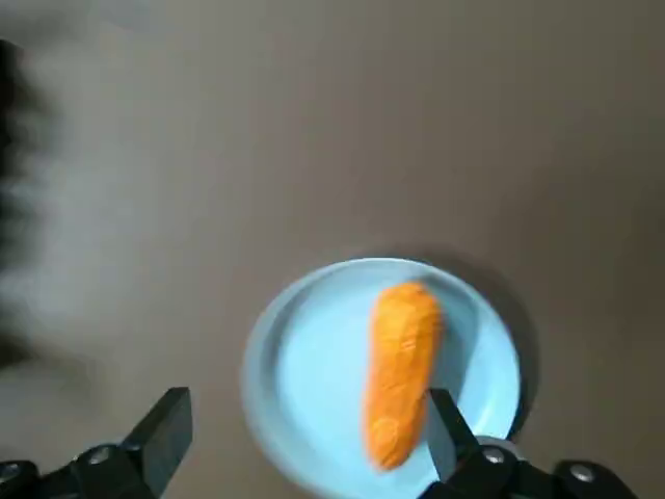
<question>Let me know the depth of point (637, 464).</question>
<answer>Somewhere near 28.6 centimeters.</answer>
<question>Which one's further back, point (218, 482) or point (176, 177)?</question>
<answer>I think point (218, 482).</answer>
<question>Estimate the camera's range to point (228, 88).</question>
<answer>I'd estimate 26.5 centimeters.</answer>
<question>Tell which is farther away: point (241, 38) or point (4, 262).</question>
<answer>Looks like point (4, 262).</answer>
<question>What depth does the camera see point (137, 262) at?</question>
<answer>The depth is 29.4 centimeters.</answer>
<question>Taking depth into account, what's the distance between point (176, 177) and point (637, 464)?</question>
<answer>~38.5 centimeters</answer>
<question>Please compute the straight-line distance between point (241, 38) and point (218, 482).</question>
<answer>Roughly 33.2 centimeters in a straight line.</answer>
